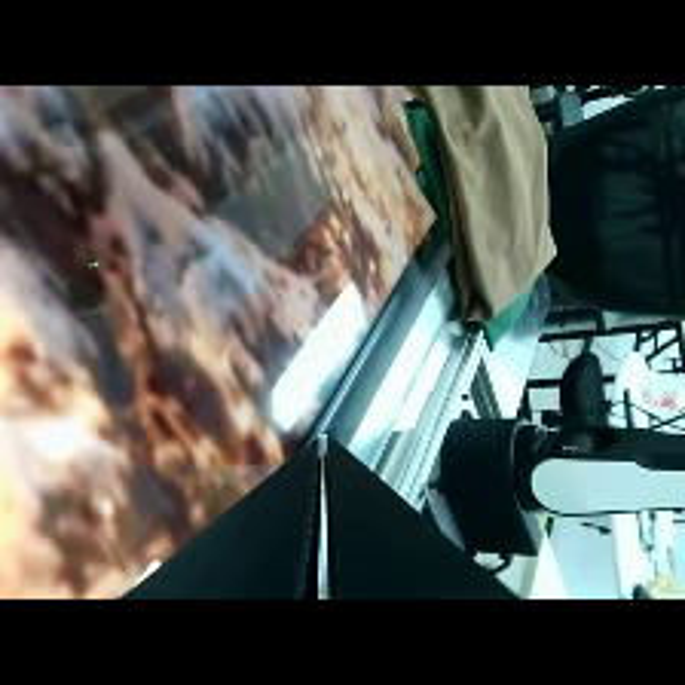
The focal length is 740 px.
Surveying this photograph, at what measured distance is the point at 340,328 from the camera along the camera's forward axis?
608 millimetres

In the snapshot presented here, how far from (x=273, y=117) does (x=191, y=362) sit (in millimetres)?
208

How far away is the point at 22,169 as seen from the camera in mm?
350

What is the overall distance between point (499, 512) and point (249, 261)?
36.8cm

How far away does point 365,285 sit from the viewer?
64.9 centimetres

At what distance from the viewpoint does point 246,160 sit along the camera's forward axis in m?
0.51

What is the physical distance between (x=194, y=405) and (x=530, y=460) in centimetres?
37.7

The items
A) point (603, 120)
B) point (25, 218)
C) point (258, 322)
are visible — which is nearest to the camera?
point (25, 218)

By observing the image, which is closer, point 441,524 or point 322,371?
point 441,524

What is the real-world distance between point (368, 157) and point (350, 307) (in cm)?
14.7

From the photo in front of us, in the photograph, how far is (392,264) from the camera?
699mm

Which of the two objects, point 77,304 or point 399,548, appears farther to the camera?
point 77,304

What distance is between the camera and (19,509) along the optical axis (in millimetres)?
336

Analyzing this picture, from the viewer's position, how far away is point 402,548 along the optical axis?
0.379ft

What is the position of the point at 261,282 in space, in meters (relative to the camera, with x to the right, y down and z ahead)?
(-0.040, -0.050, 0.511)

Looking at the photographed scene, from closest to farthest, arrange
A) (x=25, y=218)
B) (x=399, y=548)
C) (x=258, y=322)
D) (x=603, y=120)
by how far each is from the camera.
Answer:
(x=399, y=548), (x=25, y=218), (x=258, y=322), (x=603, y=120)

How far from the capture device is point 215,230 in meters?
0.47

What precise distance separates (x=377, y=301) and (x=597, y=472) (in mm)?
255

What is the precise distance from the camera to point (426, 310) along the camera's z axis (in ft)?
2.51

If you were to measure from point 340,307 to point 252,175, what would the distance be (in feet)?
0.47

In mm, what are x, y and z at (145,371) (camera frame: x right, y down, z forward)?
(-97, 10, 410)

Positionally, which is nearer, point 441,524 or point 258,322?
point 441,524

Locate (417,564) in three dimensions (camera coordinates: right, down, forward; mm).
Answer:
(15, 32, 110)
